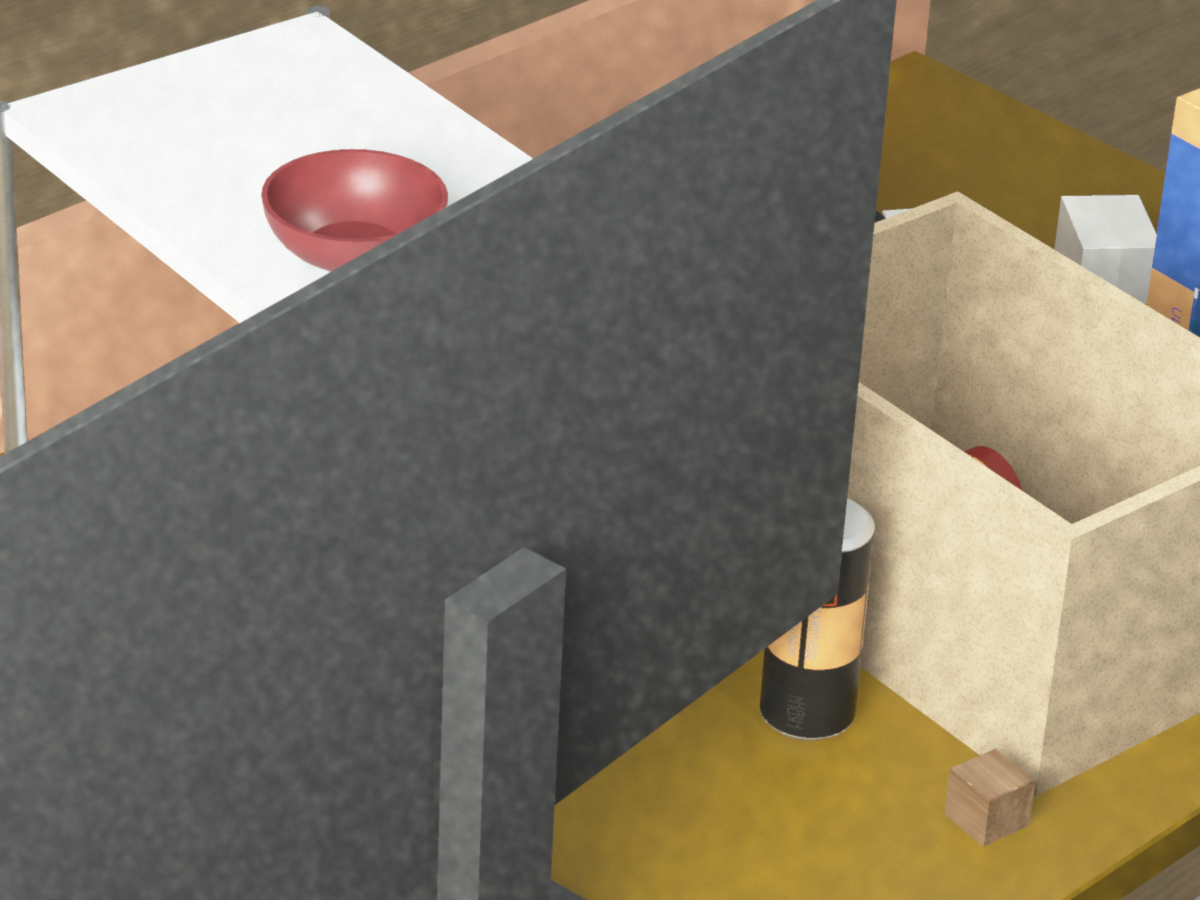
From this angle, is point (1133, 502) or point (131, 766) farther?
point (1133, 502)

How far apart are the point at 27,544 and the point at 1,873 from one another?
0.150 m

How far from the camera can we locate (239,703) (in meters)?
1.559

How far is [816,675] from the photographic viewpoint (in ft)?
6.579

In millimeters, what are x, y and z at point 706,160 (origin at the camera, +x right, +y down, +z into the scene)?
(49, -132, 1691)

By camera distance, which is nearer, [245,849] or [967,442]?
[245,849]

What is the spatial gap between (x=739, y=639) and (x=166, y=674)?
1.515 ft

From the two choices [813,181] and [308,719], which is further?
[813,181]

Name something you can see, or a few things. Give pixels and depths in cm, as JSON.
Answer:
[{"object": "block", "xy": [1109, 239], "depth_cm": 241.9}]

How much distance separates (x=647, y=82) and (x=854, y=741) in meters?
0.644

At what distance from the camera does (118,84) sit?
6.556 ft

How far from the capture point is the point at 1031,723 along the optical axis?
6.514 feet

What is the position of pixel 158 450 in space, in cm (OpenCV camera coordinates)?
(-17.3, 0.0, 144.7)

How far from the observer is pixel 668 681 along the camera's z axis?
185.5 centimetres

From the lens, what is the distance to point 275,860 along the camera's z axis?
162.8cm

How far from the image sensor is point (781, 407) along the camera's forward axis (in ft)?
6.032

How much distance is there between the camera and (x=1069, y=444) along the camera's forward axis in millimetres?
2185

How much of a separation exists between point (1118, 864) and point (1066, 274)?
367mm
